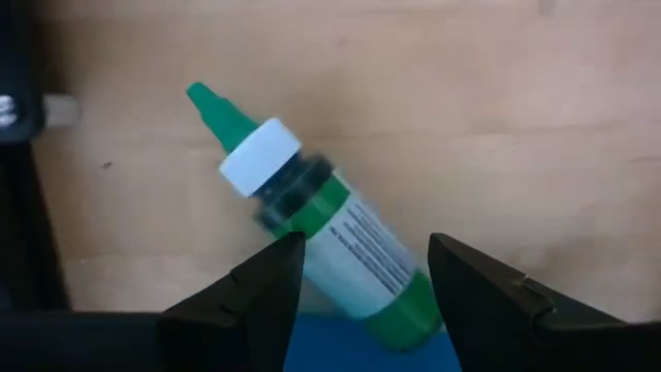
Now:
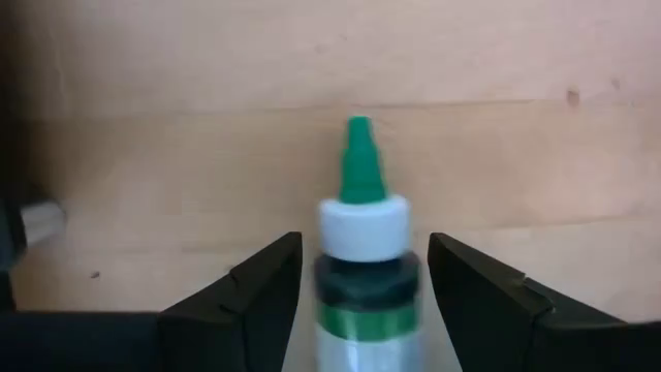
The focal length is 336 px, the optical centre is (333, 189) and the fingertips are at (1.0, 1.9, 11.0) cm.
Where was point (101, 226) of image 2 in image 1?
[112, 120]
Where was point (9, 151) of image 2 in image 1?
[33, 48]
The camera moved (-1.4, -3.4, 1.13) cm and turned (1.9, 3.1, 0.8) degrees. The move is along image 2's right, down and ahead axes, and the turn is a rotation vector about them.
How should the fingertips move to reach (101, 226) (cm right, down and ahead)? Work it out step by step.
Same point in image 1: (112, 120)
Lens distortion: small
Corrected for the turn = (112, 120) rotated by (-1.9, -3.1, -0.8) degrees = (86, 132)
Disparity in y = 132 - 226 = -94 px
Pixels from centre = 132 - 189 = -57 px
Depth = (focal length · move down - pixels from centre · move ahead) / disparity = (336 · (-3.4) - (-57) · 1.13) / (-94) = (-1142.4 - (-64.41)) / (-94) = -1077.99 / (-94) = 11.5 cm
Right of the camera = (x - centre x) · depth / focal length = (101 - 333) · 11.5 / 336 = -7.9 cm
Down from the camera = (y - centre y) · depth / focal length = (226 - 189) · 11.5 / 336 = 1.3 cm
Offset = (right, down, depth) - fingertips = (-7.9, 1.3, 11.5) - (1.0, 1.9, 11.0) = (-8.9, -0.6, 0.5) cm
Is that point where the fingertips would close? no
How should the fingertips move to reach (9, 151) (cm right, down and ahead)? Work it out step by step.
Same point in image 1: (33, 48)
Lens distortion: small
Corrected for the turn = (33, 48) rotated by (-1.9, -3.1, -0.8) degrees = (1, 58)
Disparity in y = 58 - 151 = -93 px
Pixels from centre = 58 - 189 = -131 px
Depth = (focal length · move down - pixels from centre · move ahead) / disparity = (336 · (-3.4) - (-131) · 1.13) / (-93) = (-1142.4 - (-148.03)) / (-93) = -994.37 / (-93) = 10.7 cm
Right of the camera ≈ -10.5 cm
Down from the camera ≈ -1.2 cm
Offset = (right, down, depth) - fingertips = (-10.5, -1.2, 10.7) - (1.0, 1.9, 11.0) = (-11.5, -3.1, -0.3) cm
Is that point where the fingertips would close? no
